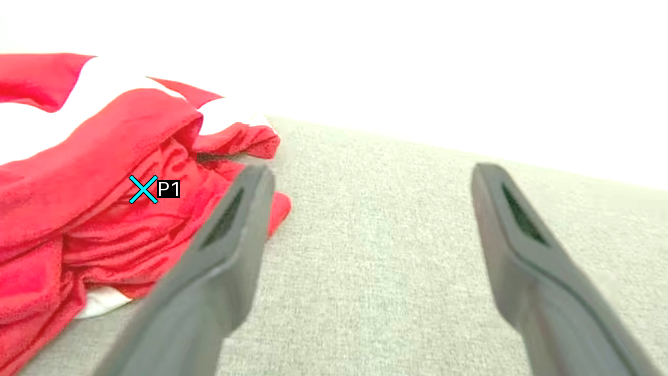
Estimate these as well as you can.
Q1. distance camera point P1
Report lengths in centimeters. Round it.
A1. around 21cm

